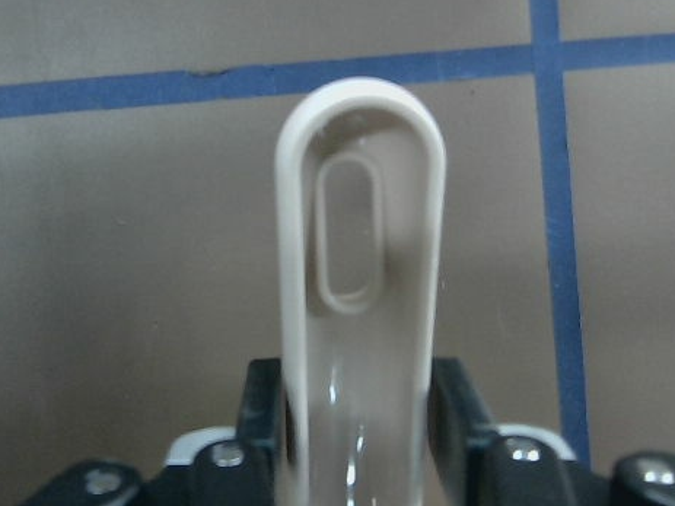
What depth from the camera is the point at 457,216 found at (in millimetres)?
227

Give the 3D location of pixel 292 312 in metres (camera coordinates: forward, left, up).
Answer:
(0.136, 0.009, -0.012)

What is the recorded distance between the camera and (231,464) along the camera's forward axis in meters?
0.11

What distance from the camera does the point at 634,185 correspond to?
0.23 m

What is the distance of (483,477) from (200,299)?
12.5 cm

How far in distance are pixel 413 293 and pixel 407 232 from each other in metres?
0.01

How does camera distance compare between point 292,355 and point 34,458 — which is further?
point 34,458

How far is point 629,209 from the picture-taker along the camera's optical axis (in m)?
0.23

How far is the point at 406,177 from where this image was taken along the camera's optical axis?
13.3 centimetres

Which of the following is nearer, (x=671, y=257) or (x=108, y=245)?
(x=108, y=245)

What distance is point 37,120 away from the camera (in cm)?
20.7

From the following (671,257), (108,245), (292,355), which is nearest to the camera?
(292,355)

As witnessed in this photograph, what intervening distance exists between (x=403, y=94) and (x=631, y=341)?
15.5cm

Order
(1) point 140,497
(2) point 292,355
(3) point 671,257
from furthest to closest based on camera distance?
(3) point 671,257, (2) point 292,355, (1) point 140,497

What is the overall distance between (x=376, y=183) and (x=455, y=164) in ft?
0.31

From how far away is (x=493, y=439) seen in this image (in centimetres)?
11.9

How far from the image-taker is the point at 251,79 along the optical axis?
21.4 centimetres

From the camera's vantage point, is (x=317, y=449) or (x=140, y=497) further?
(x=317, y=449)

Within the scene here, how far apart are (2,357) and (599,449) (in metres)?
0.20

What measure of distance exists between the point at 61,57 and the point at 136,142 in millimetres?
34

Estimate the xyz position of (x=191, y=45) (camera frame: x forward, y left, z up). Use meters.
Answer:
(0.211, 0.046, 0.065)

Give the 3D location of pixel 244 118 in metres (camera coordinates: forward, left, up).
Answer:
(0.215, 0.030, 0.043)

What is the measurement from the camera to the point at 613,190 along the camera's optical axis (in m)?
0.23
